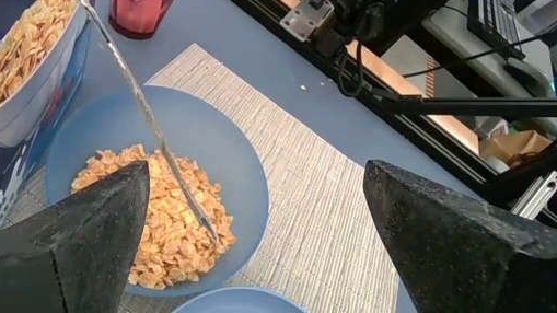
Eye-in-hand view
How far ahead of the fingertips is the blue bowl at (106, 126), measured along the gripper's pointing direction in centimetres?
19.1cm

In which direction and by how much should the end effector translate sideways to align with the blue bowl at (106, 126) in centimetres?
left 11.6cm

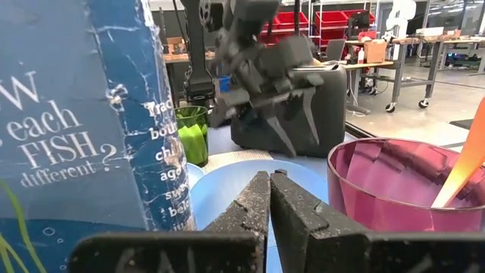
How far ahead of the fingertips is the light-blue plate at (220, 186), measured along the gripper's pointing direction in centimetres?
21.2cm

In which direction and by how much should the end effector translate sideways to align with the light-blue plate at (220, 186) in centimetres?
left 4.5cm

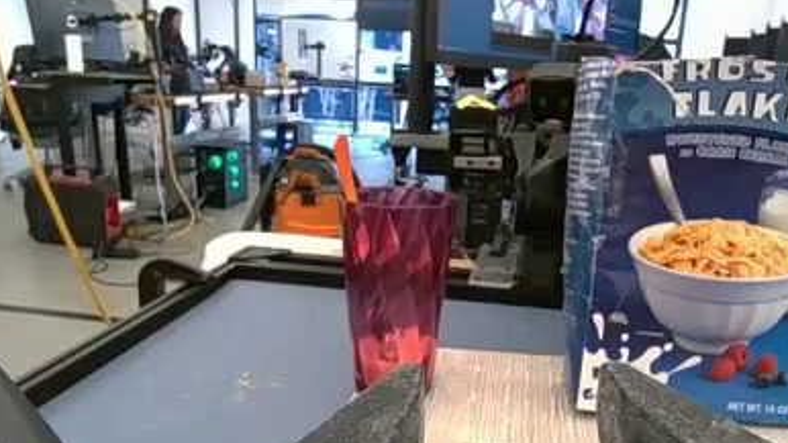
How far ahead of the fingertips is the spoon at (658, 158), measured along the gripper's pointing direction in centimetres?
37.0cm

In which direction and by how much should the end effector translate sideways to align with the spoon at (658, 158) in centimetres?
right 13.0cm

